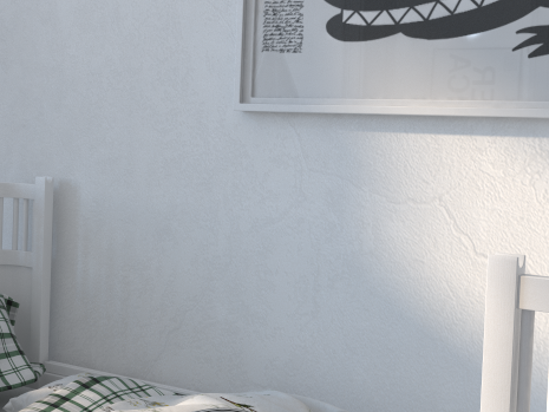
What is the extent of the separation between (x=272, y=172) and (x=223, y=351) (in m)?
0.36

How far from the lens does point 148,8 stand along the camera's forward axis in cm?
206

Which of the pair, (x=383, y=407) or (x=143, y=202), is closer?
(x=383, y=407)

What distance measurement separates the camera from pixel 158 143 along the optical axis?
6.78 feet

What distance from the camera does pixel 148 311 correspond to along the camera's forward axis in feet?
6.87

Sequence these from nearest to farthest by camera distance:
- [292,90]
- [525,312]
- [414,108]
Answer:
[525,312]
[414,108]
[292,90]

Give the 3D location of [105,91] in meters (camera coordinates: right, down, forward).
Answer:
(-0.35, -0.24, 2.13)

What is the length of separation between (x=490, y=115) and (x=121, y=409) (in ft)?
2.51

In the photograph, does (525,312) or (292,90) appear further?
(292,90)

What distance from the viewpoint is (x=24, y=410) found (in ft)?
5.66

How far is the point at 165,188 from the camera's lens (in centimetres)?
206

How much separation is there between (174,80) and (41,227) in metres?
0.43

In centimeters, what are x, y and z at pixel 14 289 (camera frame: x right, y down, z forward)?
(-56, 18, 221)

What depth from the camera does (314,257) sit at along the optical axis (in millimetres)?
1908

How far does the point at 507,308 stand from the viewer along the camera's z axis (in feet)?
3.42

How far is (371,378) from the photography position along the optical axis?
73.4 inches

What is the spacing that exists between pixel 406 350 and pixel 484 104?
436mm

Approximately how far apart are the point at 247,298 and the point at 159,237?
0.74 ft

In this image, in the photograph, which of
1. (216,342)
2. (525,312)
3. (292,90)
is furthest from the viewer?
(216,342)

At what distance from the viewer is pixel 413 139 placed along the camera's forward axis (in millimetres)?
1808

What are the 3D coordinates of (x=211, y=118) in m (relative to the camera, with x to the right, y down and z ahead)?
(-0.12, -0.17, 2.00)

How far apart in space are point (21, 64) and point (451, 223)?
101 centimetres

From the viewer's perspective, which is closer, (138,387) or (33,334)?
(138,387)
